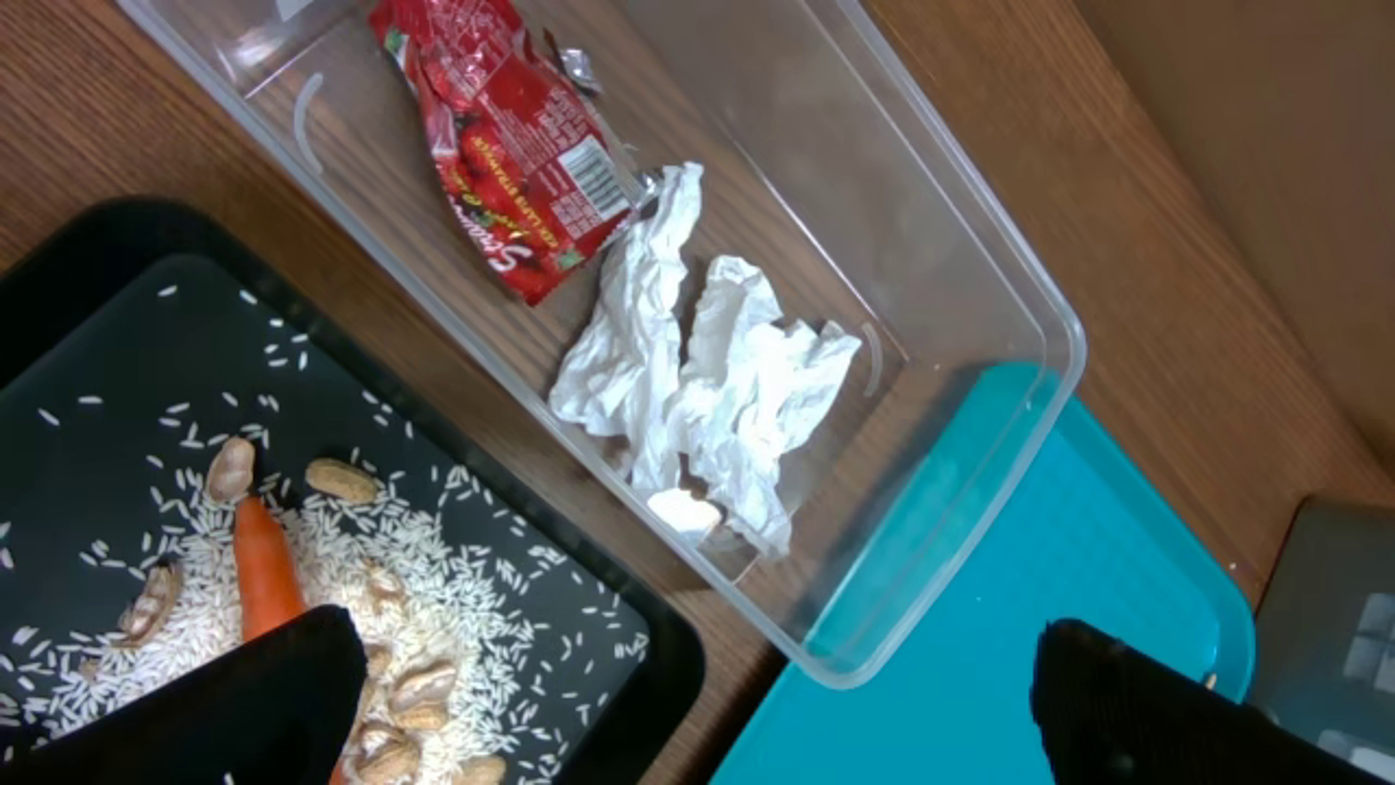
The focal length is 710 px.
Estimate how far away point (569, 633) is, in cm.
30.6
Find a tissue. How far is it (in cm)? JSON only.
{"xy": [617, 380], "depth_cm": 29.7}
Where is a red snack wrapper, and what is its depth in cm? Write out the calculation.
Position in the image: (539, 188)
Endpoints: (437, 167), (565, 81)
Apparent size = √((565 − 437)² + (167 − 81)²) = 154 px
Real size ≈ 6.2 cm
Distance from the camera = focal length × real size ÷ apparent size = 710 × 6.2 ÷ 154 = 28.6 cm
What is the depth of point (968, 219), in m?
0.29
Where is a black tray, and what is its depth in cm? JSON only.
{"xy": [138, 247], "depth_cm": 24.8}
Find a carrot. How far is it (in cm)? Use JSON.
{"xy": [269, 589], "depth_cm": 24.4}
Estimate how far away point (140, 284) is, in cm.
25.0
